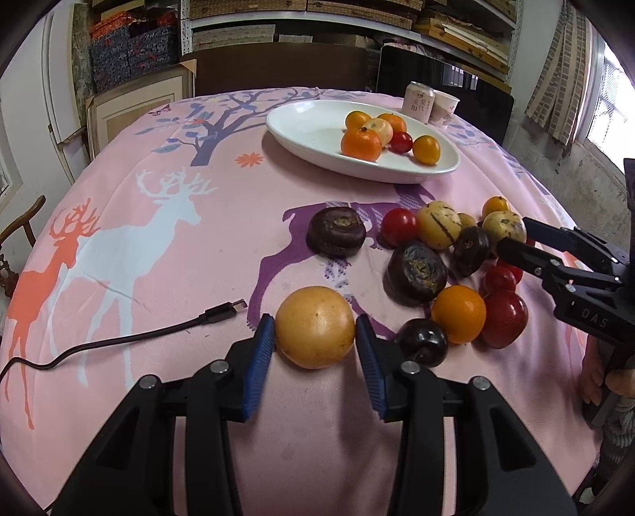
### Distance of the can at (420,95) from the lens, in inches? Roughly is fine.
15 in

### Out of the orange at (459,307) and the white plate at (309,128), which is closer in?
the orange

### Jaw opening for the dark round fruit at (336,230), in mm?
40 mm

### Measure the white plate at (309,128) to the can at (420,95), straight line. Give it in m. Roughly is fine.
0.28 m

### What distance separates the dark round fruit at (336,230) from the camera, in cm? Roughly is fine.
17 cm

